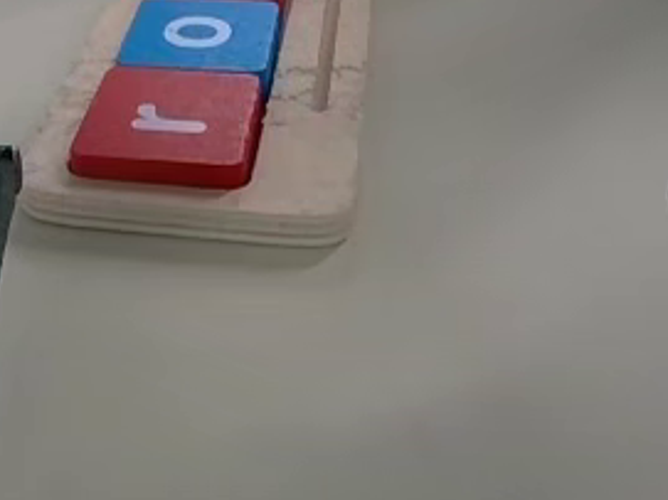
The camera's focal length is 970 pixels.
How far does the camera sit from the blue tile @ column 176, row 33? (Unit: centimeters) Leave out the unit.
19.3

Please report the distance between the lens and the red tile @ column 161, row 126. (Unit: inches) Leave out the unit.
6.5

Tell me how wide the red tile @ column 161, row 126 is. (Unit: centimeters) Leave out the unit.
3.0

